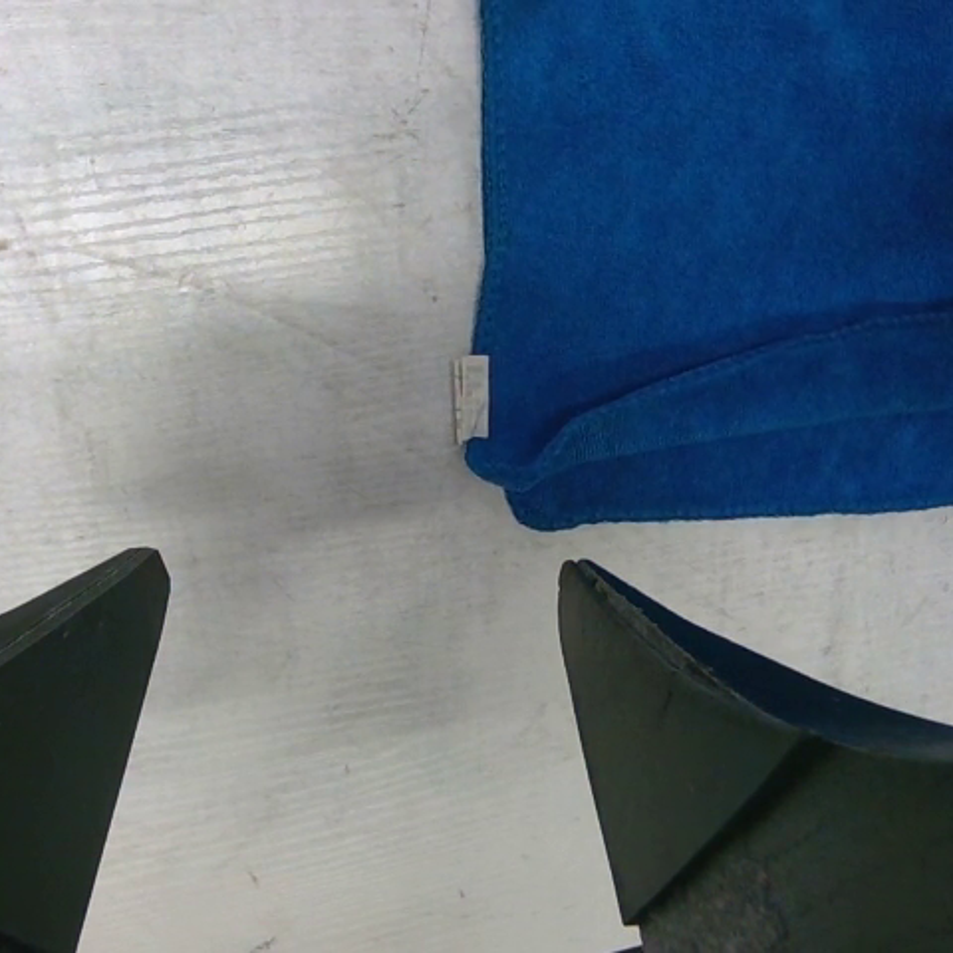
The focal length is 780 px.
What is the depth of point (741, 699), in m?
0.081
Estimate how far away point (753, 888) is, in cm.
7.0
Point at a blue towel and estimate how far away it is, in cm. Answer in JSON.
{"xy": [753, 282], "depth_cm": 23.1}
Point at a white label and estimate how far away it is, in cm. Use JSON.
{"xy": [471, 372], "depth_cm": 22.5}
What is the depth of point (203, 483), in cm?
21.9
